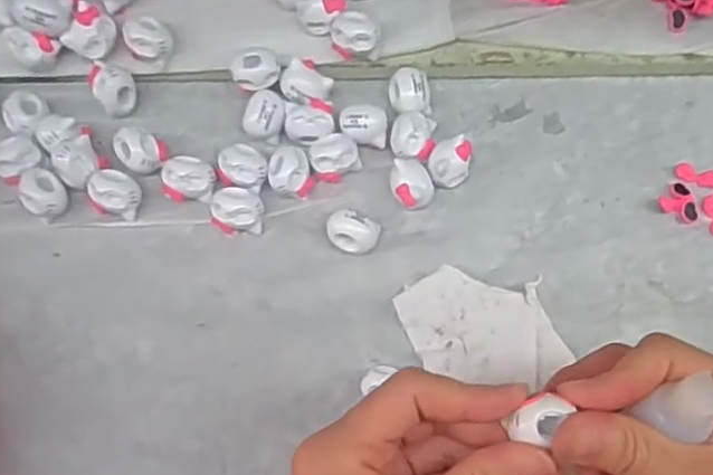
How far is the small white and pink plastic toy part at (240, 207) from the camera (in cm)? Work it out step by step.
Edges: (209, 209), (264, 209)
Real size ≈ 2.9 cm
Size in the image = 264 - 209 = 55 px
Focal length ≈ 710 px
Distance = focal length × real size / size in the image = 710 × 2.9 / 55 = 37.4 cm
